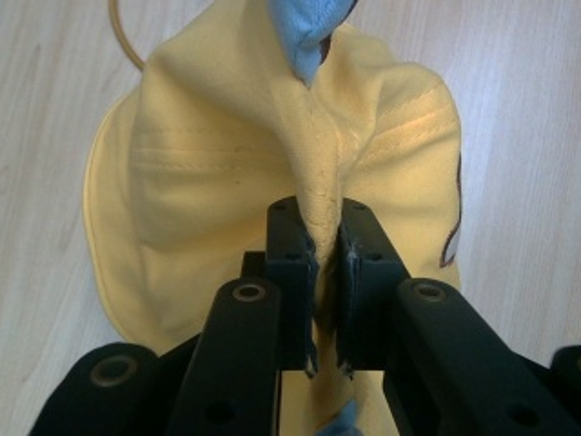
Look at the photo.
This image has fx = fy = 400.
From the camera, how far is the surface at 511,37? Tell me briefly.
10.8 in from the camera.

The surface at 347,317 further away than the surface at 20,191? (yes/no)
No

What's the distance to the surface at 569,257 from the camera position? Tell me briefly.
Around 10.2 in.

Please tell me the depth of the surface at 567,26 as seen from the camera. Tell me briefly.
Roughly 10.8 in from the viewpoint.

Please give distance of the surface at 511,37 from the surface at 569,257. Answer in a sentence.
That's roughly 6.1 in.

Can you tell how far the surface at 580,131 is from the camera? Tell me briefly.
Close to 10.5 in.

Camera distance of the surface at 20,128? Tell me briefly.
Somewhere near 11.1 in.

